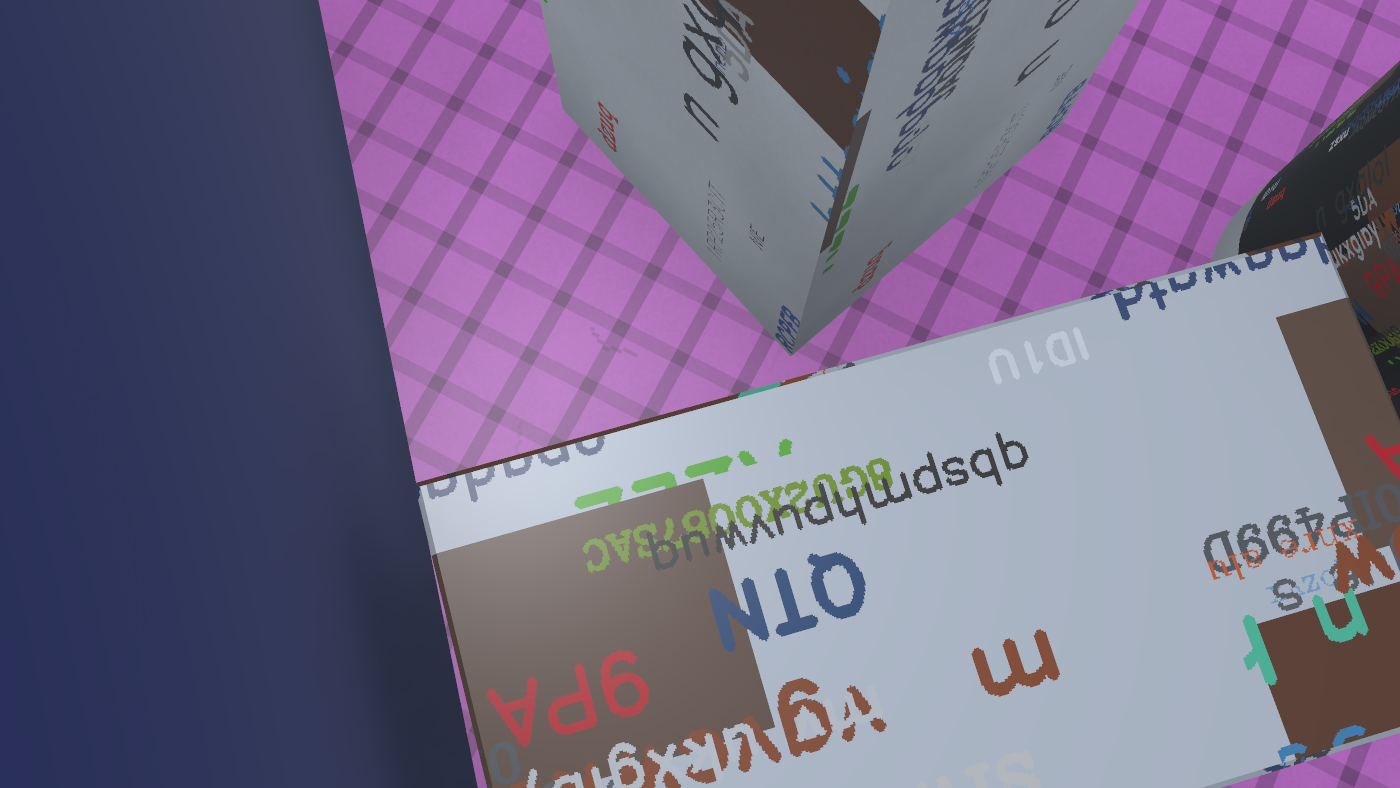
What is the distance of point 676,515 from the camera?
0.178 meters

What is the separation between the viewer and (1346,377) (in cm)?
18.3

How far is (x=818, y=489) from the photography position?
0.179 metres

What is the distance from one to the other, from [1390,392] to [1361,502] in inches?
2.23

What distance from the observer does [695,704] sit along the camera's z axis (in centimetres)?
17.2

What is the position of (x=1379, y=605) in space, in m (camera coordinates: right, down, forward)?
(0.089, 0.028, 0.176)

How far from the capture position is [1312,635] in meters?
0.175

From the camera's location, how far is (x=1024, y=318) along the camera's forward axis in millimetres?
184

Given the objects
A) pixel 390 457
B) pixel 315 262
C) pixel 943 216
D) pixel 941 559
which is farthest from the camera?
pixel 943 216

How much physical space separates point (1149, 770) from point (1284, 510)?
0.128 feet

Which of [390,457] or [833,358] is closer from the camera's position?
[390,457]

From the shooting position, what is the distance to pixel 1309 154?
0.226 m

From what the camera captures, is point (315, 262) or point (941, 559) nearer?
point (941, 559)

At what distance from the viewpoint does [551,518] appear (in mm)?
178

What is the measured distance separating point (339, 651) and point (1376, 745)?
18.6 centimetres

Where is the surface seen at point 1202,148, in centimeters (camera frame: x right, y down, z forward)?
(10.0, -4.9, 26.9)

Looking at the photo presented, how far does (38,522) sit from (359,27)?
7.95 inches

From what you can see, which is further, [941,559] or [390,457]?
[390,457]

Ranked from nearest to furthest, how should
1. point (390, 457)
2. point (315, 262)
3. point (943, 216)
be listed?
point (315, 262) → point (390, 457) → point (943, 216)

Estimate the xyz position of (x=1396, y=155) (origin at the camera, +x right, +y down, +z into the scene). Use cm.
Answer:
(9.9, -3.4, 19.1)

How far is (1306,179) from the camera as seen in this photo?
0.222 meters

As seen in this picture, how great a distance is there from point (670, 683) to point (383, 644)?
0.044m
